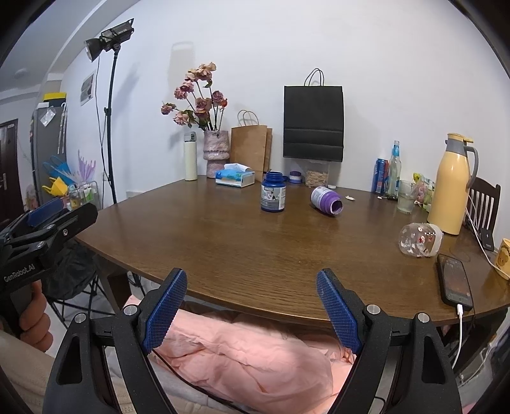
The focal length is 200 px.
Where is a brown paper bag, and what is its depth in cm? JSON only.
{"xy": [250, 141], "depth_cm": 85.9}
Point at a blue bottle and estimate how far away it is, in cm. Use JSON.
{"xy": [273, 184], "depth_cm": 48.1}
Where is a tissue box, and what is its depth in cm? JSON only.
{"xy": [227, 177], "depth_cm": 76.7}
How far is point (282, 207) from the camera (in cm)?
50.9
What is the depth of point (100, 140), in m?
1.292
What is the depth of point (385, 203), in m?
0.625
